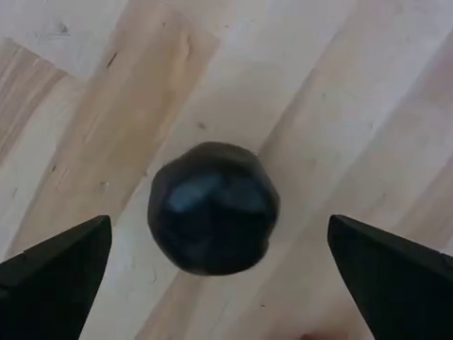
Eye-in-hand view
lateral correction for the dark round fruit at <213, 208> (cm; use signs: + is right): -0.3
fingertip advance needed to reach the dark round fruit at <213, 208> (cm): 0.6
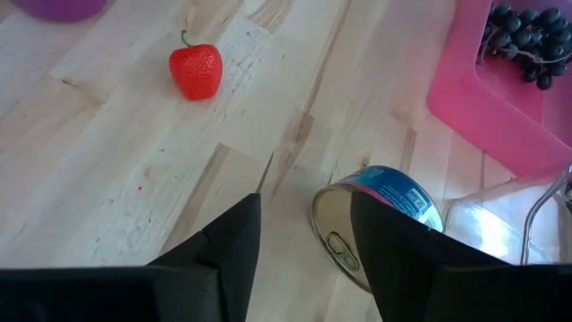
lateral correction for the can at <382, 182> (cm; positive means right): 5.2
fingertip advance needed to reach the can at <382, 182> (cm): 7.3
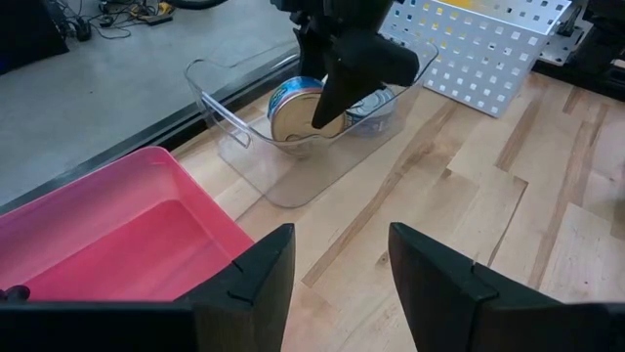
lateral correction for the can at <374, 109> (cm; count right as positive): 5.7
fingertip advance needed to reach the can at <374, 109> (cm): 27.4
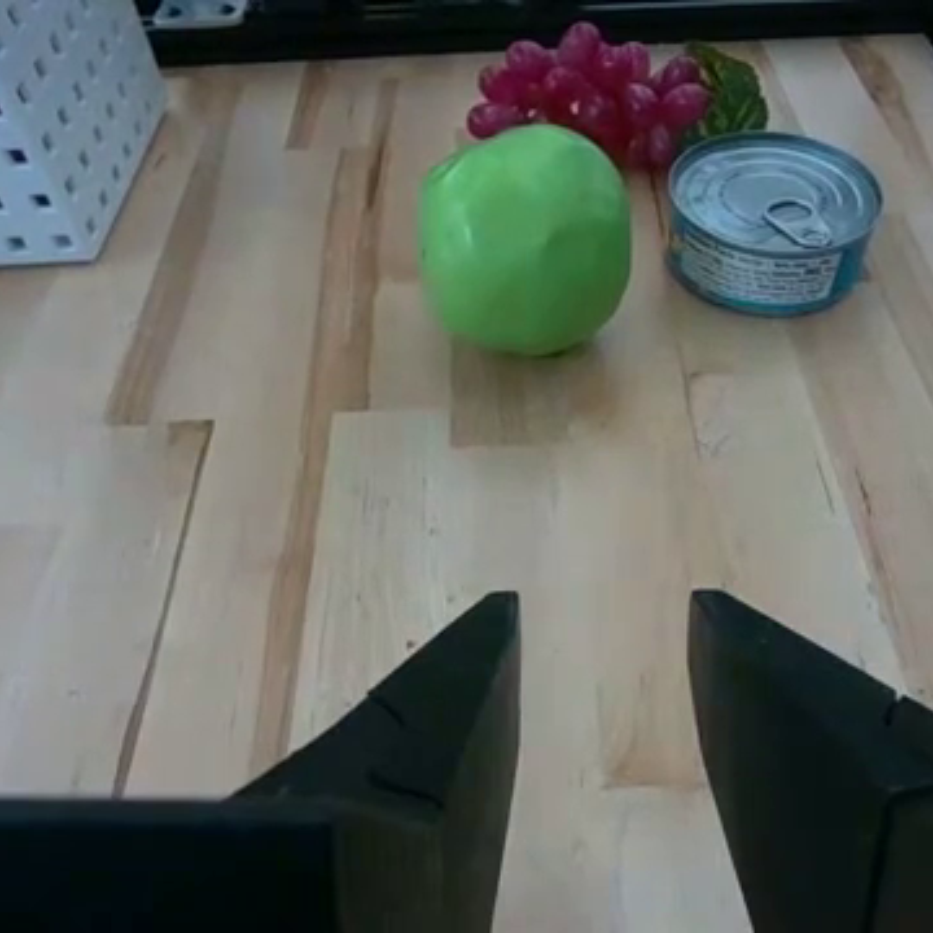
lateral correction for the green apple at <522, 218> (cm; use signs: + is right): -1.5
fingertip advance needed to reach the can at <776, 198> (cm): 26.2
